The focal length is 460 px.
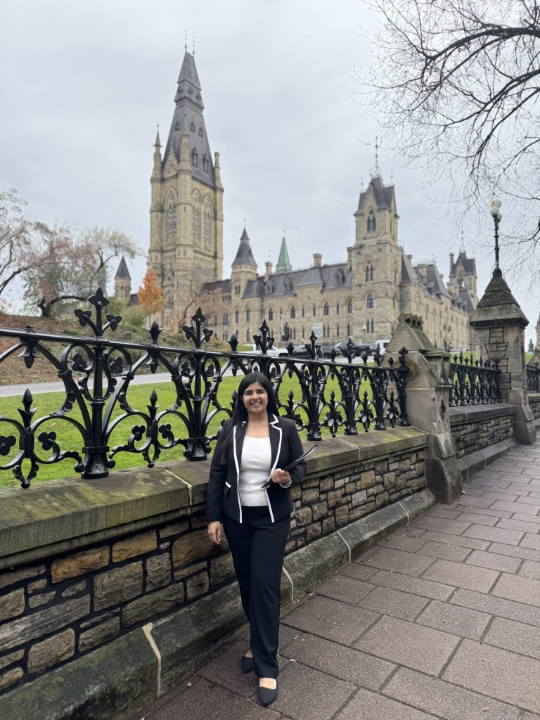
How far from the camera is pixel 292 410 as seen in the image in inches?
173

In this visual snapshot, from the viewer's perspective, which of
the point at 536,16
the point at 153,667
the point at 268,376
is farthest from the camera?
the point at 536,16

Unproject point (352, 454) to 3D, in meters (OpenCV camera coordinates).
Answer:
(0.86, 0.98, 4.81)

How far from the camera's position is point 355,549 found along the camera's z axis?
183 inches

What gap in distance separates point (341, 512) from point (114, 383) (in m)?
2.84

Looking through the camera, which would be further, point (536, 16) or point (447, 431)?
point (536, 16)

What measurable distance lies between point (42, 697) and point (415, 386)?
5.81 m

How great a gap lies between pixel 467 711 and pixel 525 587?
189cm

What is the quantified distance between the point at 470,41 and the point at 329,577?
10565 millimetres

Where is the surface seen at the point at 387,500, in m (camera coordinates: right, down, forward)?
(1.44, 1.72, 5.68)

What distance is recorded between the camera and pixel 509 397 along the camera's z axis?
12.5 meters

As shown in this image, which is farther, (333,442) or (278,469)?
(333,442)

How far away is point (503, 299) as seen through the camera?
42.9ft

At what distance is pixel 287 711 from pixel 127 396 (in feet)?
27.3

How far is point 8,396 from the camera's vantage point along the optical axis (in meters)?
11.3

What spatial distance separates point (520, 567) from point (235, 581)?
2.82m

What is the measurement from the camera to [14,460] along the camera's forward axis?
2428 millimetres

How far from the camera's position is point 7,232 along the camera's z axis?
1024 inches

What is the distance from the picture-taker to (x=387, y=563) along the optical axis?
4523 mm

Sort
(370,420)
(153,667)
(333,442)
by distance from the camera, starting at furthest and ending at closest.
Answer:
(370,420) > (333,442) > (153,667)

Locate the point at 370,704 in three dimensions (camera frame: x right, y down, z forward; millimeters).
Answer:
(553, 1890, 2541)

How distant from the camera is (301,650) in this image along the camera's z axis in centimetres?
307

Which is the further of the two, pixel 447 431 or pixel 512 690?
pixel 447 431
